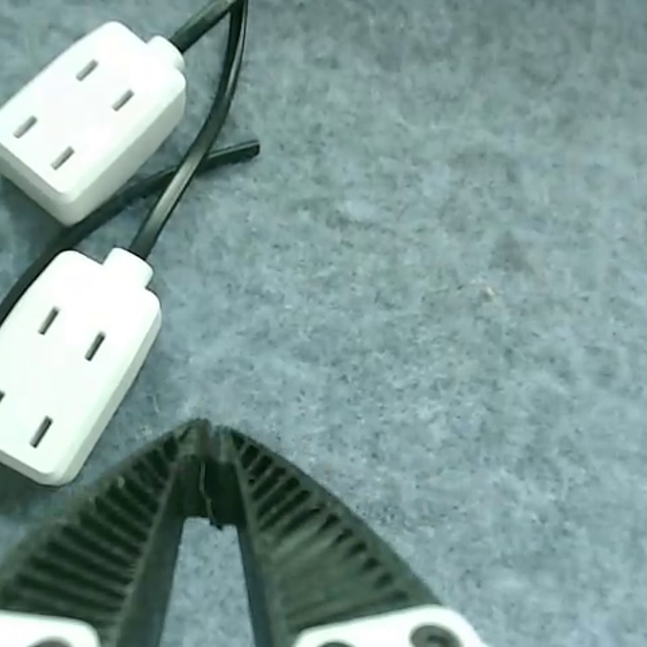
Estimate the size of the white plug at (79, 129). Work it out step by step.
True span ≈ 5.6 cm
Endpoints: (18, 185), (172, 46)
Span in pixels = √((172 - 18)² + (185 - 46)²) = 207 px
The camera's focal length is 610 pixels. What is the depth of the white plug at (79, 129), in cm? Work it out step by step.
Distance = focal length × true span / span in pixels = 610 × 5.6 / 207 = 16.5 cm
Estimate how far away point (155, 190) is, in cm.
17.0
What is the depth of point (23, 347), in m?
0.134
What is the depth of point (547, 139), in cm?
19.8
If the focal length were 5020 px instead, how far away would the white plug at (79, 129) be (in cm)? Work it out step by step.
Distance = focal length × true span / span in pixels = 5020 × 5.6 / 207 = 135.8 cm
